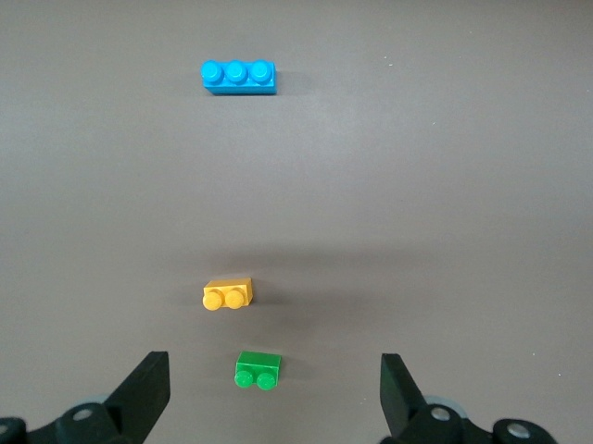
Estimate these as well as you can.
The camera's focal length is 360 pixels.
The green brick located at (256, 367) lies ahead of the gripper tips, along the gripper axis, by 34.5 cm.
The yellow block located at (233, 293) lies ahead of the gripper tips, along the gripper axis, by 32.8 cm.
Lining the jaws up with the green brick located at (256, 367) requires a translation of 5.3 cm to the left and 17.6 cm down.
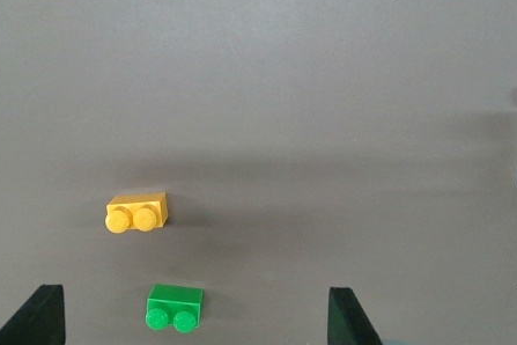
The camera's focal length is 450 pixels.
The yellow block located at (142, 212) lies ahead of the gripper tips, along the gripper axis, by 32.7 cm.
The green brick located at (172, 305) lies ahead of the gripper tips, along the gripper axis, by 34.6 cm.
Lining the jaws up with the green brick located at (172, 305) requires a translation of 5.4 cm to the left and 17.6 cm down.
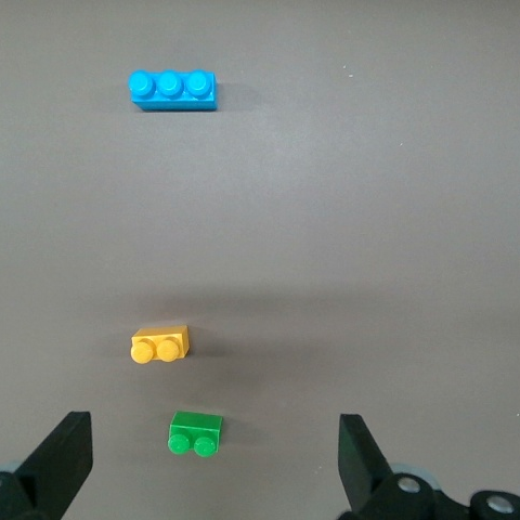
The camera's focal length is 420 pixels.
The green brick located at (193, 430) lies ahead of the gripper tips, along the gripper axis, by 34.5 cm.
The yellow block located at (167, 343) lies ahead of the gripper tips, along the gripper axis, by 32.8 cm.
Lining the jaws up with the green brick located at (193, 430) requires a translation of 5.3 cm to the left and 17.6 cm down.
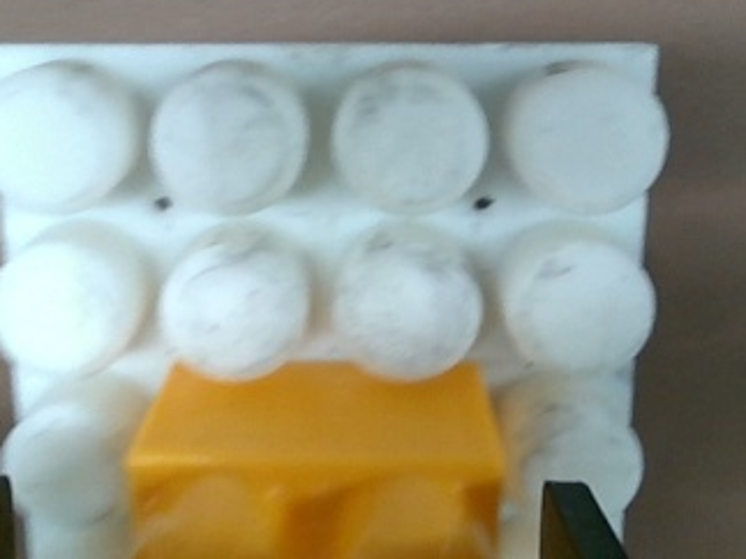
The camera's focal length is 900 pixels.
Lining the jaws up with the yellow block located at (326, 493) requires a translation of 0.9 cm to the right and 1.1 cm up.
